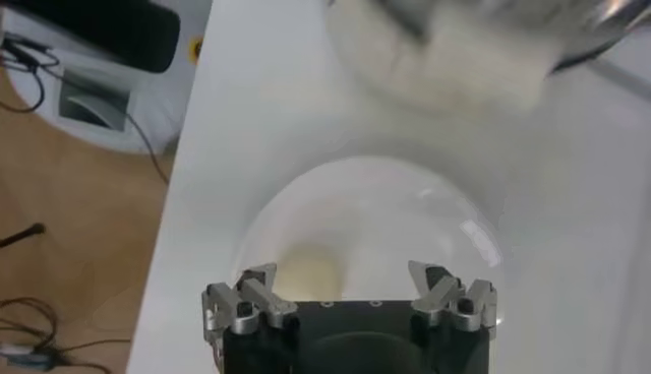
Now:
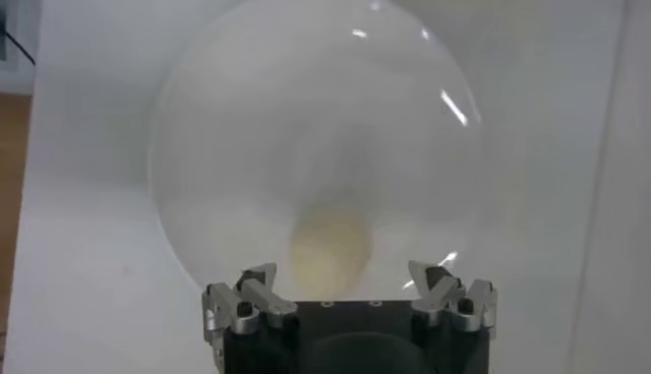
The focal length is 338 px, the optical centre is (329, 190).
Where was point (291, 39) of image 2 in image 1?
[345, 193]
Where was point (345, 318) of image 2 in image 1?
on the gripper
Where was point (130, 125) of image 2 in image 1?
[220, 252]
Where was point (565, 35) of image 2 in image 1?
[590, 189]
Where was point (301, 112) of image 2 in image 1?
[348, 248]
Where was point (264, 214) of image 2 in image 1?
hidden
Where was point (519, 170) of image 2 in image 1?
[538, 307]
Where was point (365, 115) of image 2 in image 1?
[401, 253]
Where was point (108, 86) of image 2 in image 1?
[208, 223]
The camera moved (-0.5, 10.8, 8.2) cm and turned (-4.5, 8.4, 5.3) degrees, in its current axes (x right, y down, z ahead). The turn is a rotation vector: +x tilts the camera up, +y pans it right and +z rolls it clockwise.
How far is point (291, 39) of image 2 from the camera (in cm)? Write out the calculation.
Match in image 1: (345, 193)
Lens distortion: small
Corrected for the turn = (345, 193) rotated by (4.5, -8.4, -5.3) degrees = (294, 167)
Disparity in y = 167 - 39 = 128 px
Pixels from centre = 167 - 190 = -23 px
Depth = (focal length * move down - pixels from centre * move ahead) / disparity = (338 * 10.8 - (-23) * 8.2) / 128 = (3650.4 - (-188.6)) / 128 = 3839 / 128 = 30.0 cm
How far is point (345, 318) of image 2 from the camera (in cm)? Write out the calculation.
Match in image 1: it moves with the camera, so can't triangulate
Depth by eye ≈ 15.2 cm
